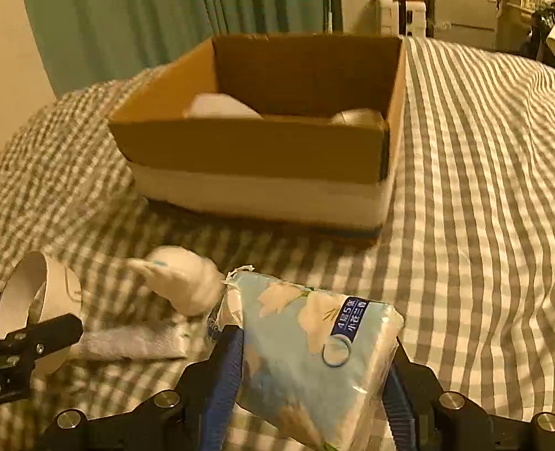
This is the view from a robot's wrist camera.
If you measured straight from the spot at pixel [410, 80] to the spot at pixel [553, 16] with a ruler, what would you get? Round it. Measured point to point, the spot at pixel [410, 80] and the spot at pixel [553, 16] are 119 cm apart.
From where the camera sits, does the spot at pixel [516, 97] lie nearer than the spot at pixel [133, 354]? no
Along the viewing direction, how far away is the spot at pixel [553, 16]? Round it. The distance between the lens and the spot at pixel [553, 16] is 85 cm.
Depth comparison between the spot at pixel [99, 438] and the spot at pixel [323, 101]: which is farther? In this photo, of the spot at pixel [99, 438] and the spot at pixel [323, 101], the more distant one is the spot at pixel [323, 101].
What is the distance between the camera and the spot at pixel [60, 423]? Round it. Seen from the camera, the spot at pixel [60, 423] lies at a depth of 6 cm.
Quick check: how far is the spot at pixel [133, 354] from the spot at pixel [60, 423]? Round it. The spot at pixel [60, 423] lies at a distance from the spot at pixel [133, 354] of about 19 cm.
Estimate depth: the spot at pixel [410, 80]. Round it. The camera sees the spot at pixel [410, 80] at a depth of 43 cm.
